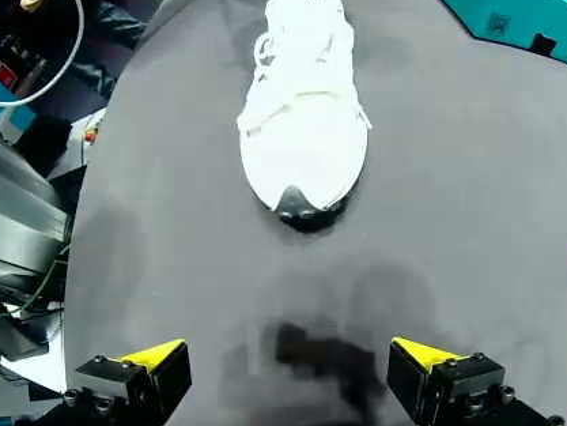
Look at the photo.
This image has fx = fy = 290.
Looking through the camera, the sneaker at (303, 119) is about 20.1 cm away.
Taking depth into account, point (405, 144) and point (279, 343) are 22.8 cm apart.
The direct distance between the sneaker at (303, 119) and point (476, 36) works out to 39.0 cm.
